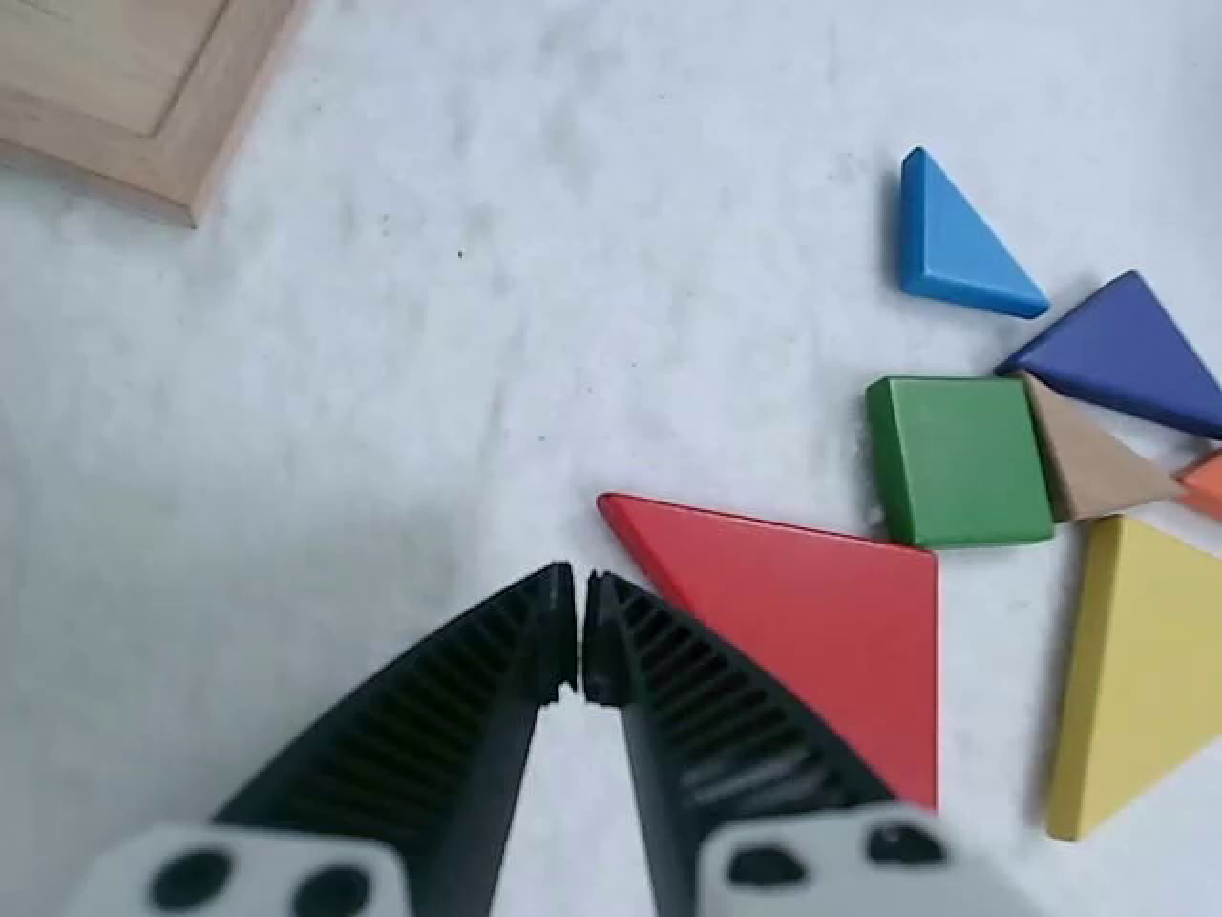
### If the dark blue triangle at <1117, 354> were stacked directly on top of the red triangle at <829, 610>, which way would the dark blue triangle at <1117, 354> have to shift sideways in the image: left or right?
left

### Which side edge of the image is the green square close to, left or right?
right

### Which side of the red triangle at <829, 610> needs a block so the dark blue triangle at <1117, 354> can't slide sideways into it, right or left, from the camera's view?
right

